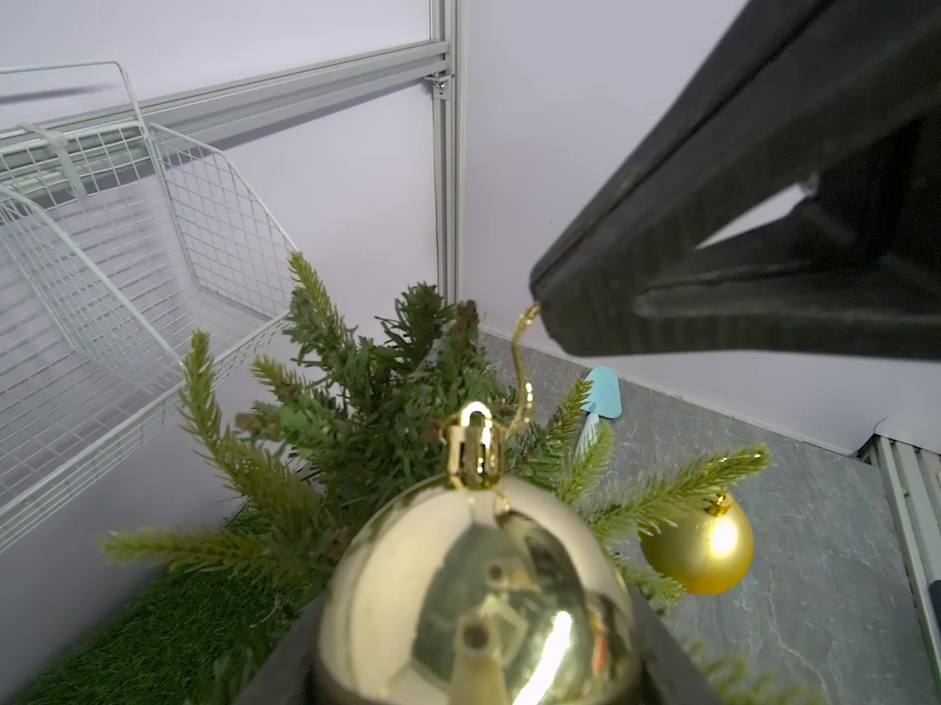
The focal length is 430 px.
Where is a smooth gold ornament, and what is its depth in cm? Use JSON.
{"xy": [476, 652], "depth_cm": 6.1}
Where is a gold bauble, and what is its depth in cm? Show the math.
Position in the image: (699, 553)
Edges: (659, 573), (751, 530)
Size in pixels = sqrt((751 - 659)^2 + (573 - 530)^2) = 102 px
Physical size ≈ 5.1 cm
Distance = focal length * physical size / size in pixels = 430 * 5.1 / 102 = 21.5 cm
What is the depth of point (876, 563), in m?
0.49
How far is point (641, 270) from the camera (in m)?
0.06
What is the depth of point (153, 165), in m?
0.35
